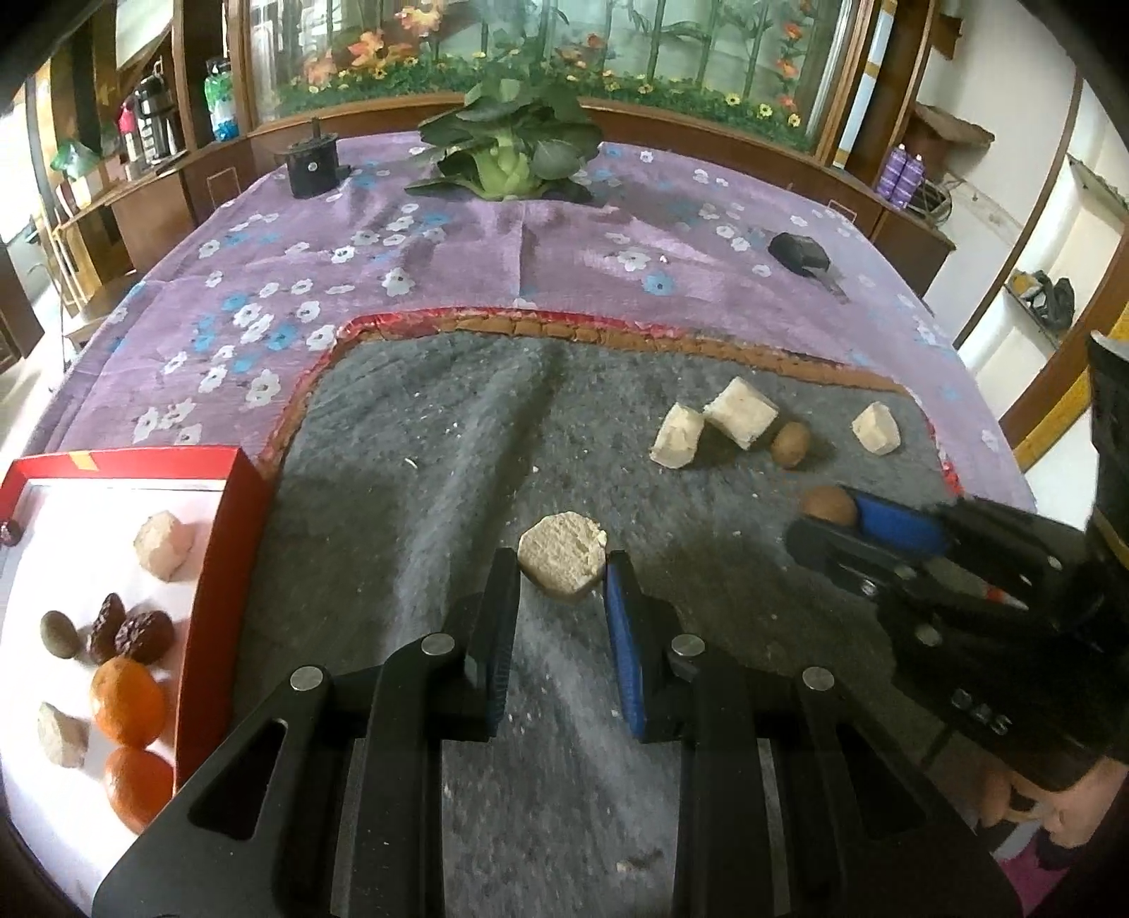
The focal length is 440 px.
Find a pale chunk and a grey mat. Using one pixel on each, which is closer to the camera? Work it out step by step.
Pale chunk: pixel (562, 561), depth ≈ 11.2 cm
Grey mat: pixel (425, 453), depth ≈ 17.1 cm
Comparison: 11.2 < 17.1
Closer to the camera: pale chunk
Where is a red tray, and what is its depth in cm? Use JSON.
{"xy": [212, 565], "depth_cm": 10.3}
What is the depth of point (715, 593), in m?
0.151
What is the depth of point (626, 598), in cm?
9.4
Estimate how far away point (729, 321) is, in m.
0.244
